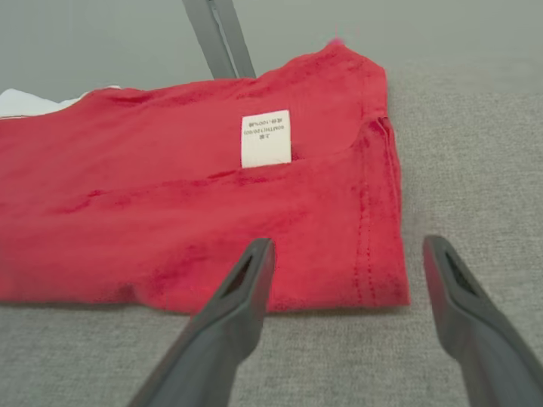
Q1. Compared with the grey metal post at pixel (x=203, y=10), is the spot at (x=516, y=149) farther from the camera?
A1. no

